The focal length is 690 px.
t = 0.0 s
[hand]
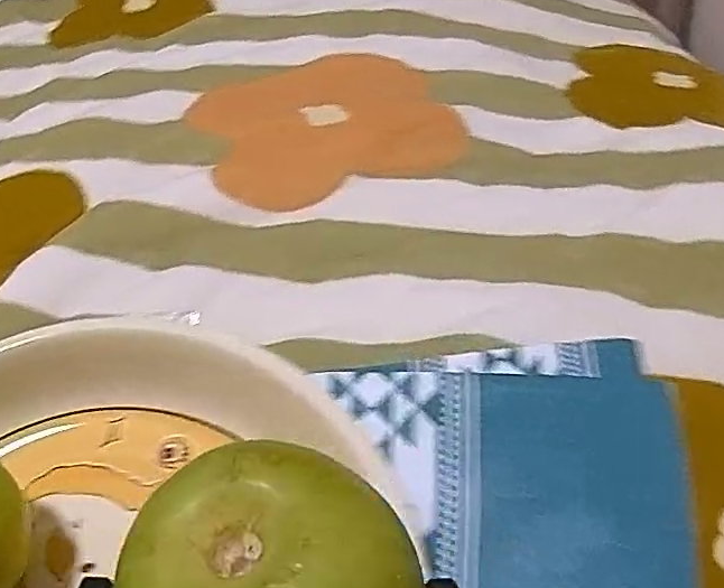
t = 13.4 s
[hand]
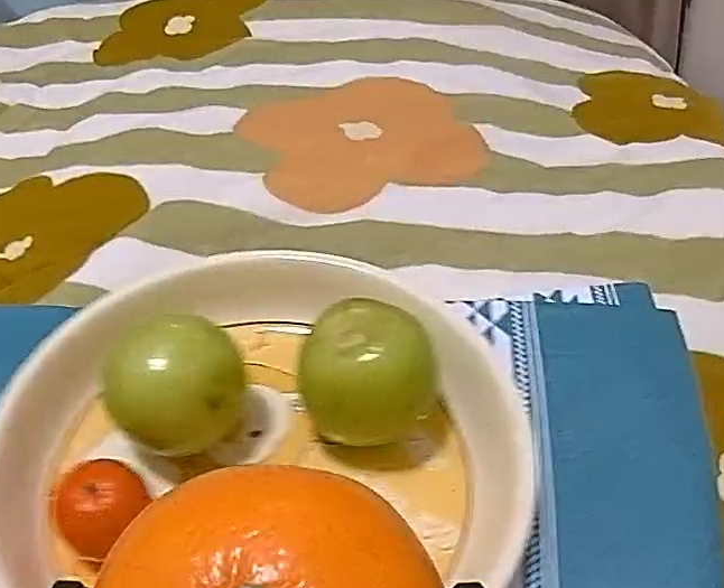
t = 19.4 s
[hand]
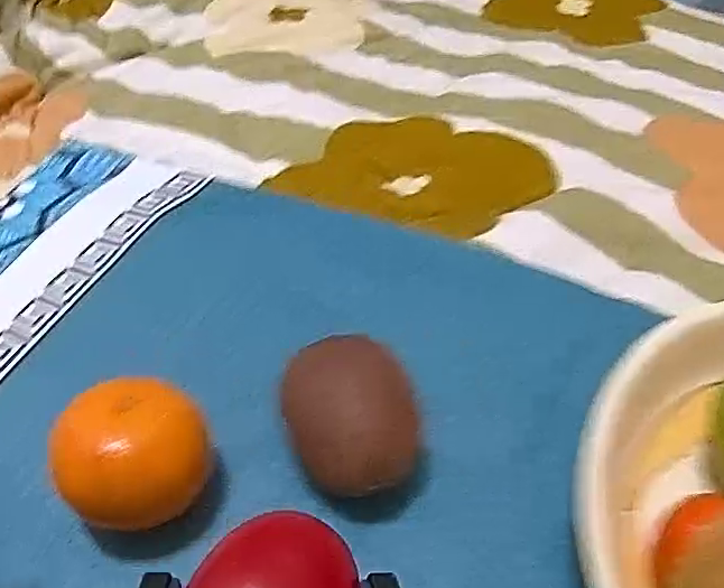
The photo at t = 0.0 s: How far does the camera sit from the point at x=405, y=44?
80.7 centimeters.
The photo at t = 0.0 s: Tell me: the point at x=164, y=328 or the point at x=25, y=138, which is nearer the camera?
Should be the point at x=164, y=328.
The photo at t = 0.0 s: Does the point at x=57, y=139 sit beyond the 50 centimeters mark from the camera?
Yes.
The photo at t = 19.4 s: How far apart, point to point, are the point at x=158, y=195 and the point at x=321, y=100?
It comes to 49.5 centimeters.
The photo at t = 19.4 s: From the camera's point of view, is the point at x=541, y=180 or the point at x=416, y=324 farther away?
The point at x=541, y=180 is further.
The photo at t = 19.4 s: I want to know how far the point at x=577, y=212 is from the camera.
It's about 64.5 centimeters away.
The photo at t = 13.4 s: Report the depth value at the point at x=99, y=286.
It's roughly 59.7 centimeters from the lens.
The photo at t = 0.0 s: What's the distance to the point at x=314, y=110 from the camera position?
It's roughly 71.5 centimeters from the lens.
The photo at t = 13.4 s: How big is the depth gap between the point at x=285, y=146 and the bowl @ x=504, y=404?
Roughly 53.1 centimeters farther from the camera.
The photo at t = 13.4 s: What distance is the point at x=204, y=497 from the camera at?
The depth is 10.1 centimeters.
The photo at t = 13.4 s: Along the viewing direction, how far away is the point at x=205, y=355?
23.6 centimeters or so.
